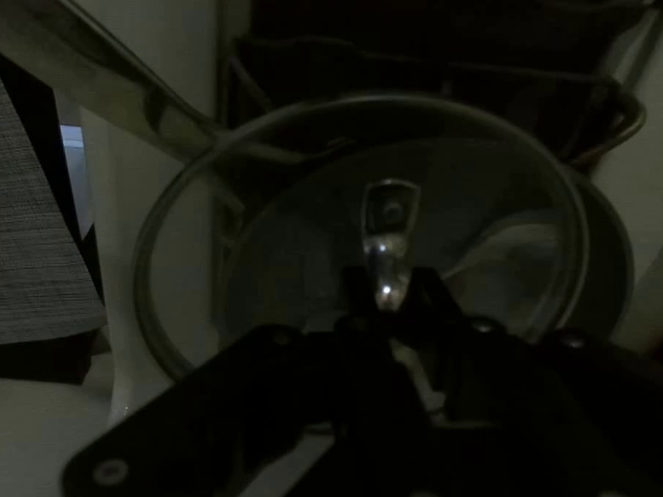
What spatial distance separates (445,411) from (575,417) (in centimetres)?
4.5

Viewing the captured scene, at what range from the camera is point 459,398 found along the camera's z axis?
13.0cm

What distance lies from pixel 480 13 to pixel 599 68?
7.3 cm

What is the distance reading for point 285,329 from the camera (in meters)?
0.12

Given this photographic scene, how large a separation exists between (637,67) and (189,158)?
0.787ft

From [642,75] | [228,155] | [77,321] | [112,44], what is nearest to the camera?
[112,44]

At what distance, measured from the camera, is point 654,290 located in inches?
15.00

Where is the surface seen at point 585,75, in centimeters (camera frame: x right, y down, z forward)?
(13.1, -9.0, 29.0)

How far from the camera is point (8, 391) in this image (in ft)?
2.13

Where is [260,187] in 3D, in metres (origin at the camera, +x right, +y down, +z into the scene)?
(-0.029, -0.025, 0.215)

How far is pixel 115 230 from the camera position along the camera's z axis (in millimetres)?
323

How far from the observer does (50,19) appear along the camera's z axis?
0.16 meters

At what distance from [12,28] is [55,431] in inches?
24.02

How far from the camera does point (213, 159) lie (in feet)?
0.66

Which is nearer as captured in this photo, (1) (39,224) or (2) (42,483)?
(1) (39,224)

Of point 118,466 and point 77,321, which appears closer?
point 118,466

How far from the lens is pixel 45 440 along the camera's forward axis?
0.62m
